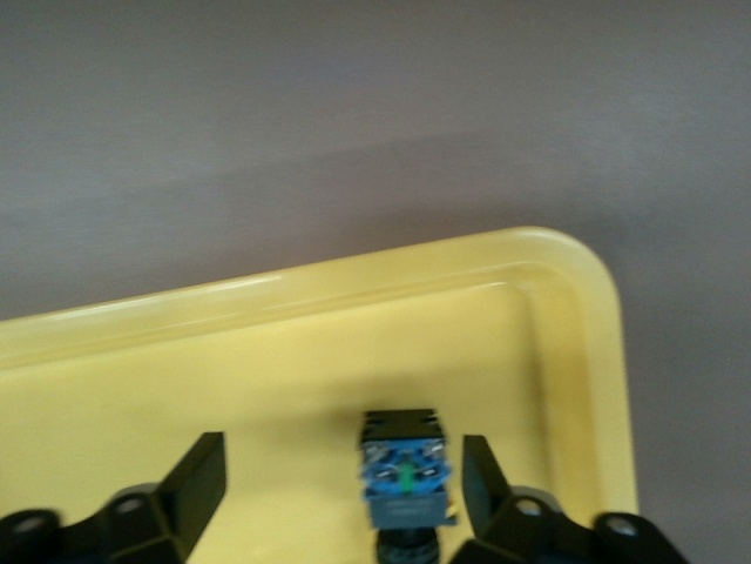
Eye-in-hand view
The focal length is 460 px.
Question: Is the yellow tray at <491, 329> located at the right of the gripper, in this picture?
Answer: Yes.

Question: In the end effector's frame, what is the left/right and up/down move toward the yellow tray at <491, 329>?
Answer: Right: 62 mm and up: 34 mm.

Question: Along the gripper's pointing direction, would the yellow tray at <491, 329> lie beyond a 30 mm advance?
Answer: Yes.

